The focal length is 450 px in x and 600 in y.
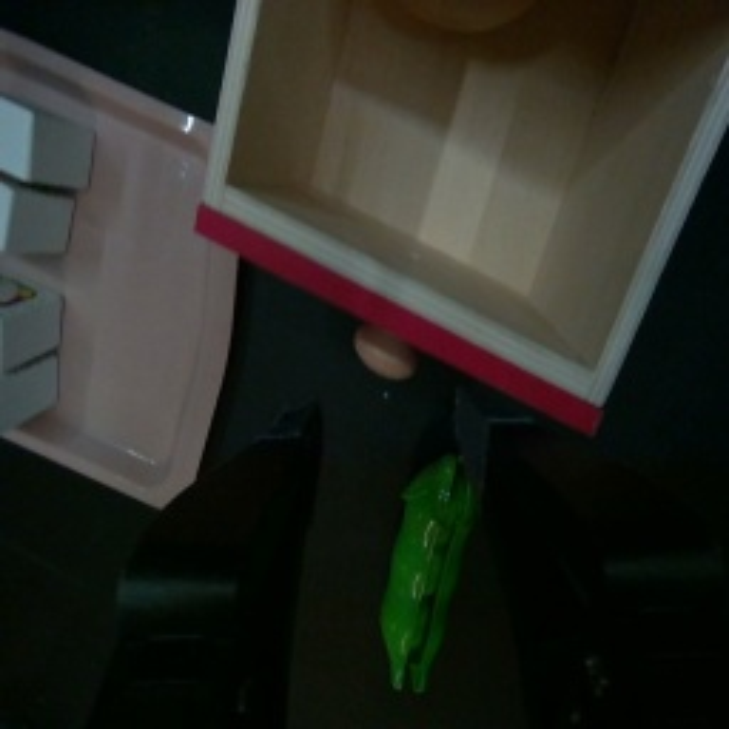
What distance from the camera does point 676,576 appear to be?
0.070 meters

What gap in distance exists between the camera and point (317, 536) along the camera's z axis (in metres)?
0.231

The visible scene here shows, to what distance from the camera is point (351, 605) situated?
0.235m

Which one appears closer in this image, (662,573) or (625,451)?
(662,573)

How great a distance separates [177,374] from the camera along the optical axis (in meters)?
0.216

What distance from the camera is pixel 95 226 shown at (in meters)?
0.208

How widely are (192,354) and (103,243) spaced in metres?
0.056

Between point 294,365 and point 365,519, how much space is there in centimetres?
6.8

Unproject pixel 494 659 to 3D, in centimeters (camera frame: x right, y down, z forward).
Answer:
(6.6, 11.5, 23.0)

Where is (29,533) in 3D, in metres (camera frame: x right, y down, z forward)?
(-0.189, 0.072, 0.248)

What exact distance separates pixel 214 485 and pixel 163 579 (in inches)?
0.86

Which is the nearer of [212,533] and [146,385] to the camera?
[212,533]

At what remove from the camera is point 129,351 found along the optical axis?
0.711 feet

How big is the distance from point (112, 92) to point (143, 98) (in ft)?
0.047

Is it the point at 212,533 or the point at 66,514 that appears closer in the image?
the point at 212,533

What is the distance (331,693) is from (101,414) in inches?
6.57

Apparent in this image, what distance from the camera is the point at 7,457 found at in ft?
0.790

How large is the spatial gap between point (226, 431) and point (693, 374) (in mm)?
221

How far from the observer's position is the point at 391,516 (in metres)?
0.222

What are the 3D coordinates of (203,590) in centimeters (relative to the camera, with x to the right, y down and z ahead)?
(-2.6, 2.7, 7.0)

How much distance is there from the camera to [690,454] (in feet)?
0.673
